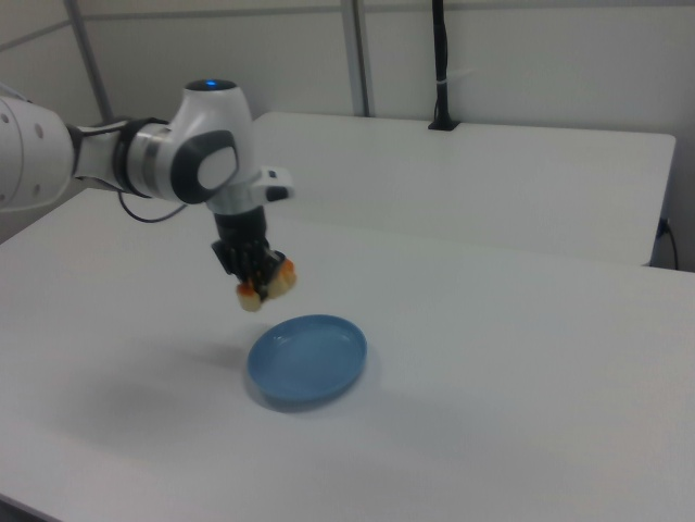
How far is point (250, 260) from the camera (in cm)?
100.4
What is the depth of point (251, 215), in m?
0.955
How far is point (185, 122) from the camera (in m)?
0.827
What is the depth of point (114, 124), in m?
0.863
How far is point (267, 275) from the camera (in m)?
1.010
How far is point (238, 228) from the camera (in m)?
0.957
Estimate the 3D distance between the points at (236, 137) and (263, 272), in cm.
24.7
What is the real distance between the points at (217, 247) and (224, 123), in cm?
24.8
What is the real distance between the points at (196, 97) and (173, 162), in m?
0.100
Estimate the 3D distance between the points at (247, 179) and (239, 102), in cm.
10.7
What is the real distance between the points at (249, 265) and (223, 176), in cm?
20.1
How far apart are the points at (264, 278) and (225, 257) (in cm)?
8.0
